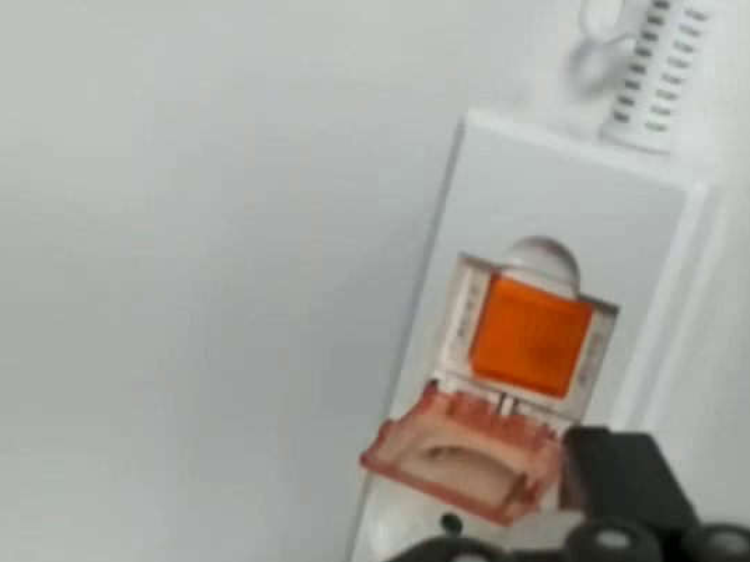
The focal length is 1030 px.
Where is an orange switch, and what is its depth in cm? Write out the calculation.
Location: (532, 323)
Edge pixels: (480, 323), (577, 354)
Span in pixels = √((577 - 480)² + (354 - 323)²) = 102 px
Real span ≈ 2.0 cm
Distance from the camera = focal length × real span / span in pixels = 1030 × 2.0 / 102 = 20.2 cm
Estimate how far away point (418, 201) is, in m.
0.245
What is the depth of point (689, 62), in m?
0.201
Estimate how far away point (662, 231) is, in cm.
19.0
